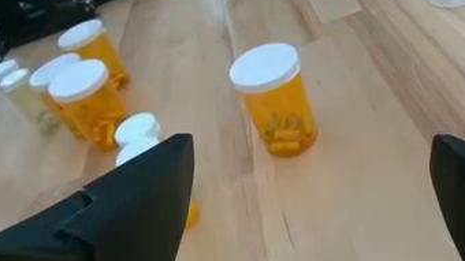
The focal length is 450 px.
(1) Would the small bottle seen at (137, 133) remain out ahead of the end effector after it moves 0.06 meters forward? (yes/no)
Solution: Yes.
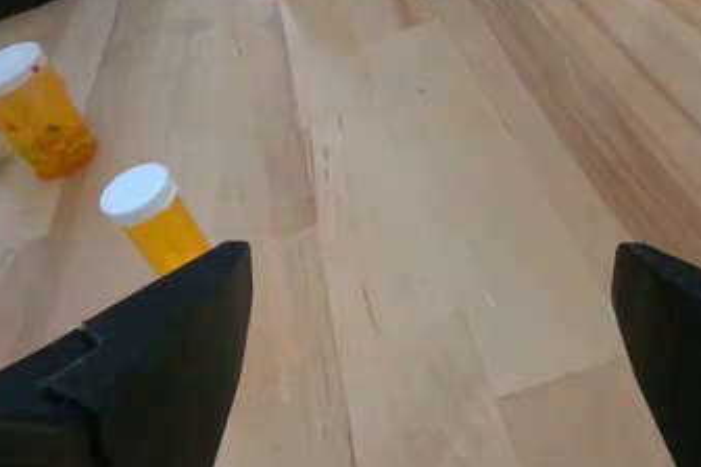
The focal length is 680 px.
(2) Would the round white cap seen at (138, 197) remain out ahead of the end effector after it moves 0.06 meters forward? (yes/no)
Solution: Yes.
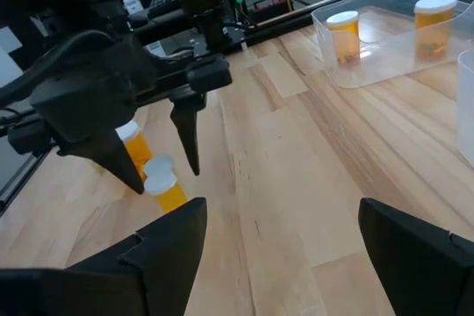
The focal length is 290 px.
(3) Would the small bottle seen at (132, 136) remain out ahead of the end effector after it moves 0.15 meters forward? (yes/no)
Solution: Yes.
